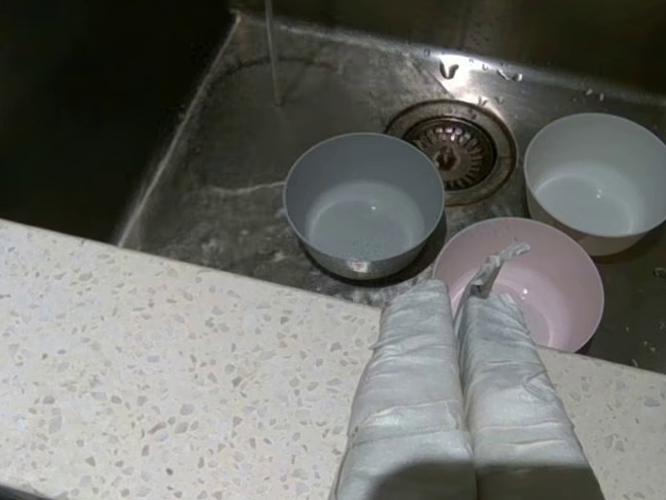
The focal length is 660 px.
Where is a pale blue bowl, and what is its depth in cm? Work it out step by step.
Location: (364, 204)
Endpoints: (300, 157), (421, 246)
Apparent span = √((421 - 300)² + (246 - 157)²) = 150 px
Actual span ≈ 11.6 cm
Depth = focal length × actual span / apparent span = 660 × 11.6 / 150 = 51.0 cm
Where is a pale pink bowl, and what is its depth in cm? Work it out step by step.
Location: (537, 279)
Endpoints: (445, 246), (603, 308)
Apparent span = √((603 - 445)² + (308 - 246)²) = 170 px
Actual span ≈ 12.1 cm
Depth = focal length × actual span / apparent span = 660 × 12.1 / 170 = 47.0 cm
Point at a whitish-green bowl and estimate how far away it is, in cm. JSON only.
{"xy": [602, 183], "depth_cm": 53.7}
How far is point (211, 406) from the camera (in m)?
0.224
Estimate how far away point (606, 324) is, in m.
0.489
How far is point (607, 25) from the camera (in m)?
0.538
